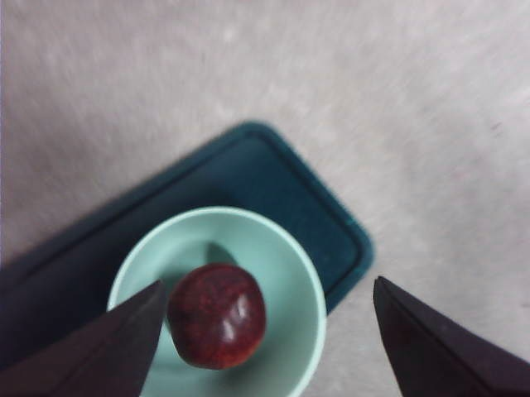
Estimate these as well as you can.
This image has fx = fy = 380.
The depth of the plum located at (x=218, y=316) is 20.4 centimeters.
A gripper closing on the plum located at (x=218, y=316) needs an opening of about 5.6 centimeters.
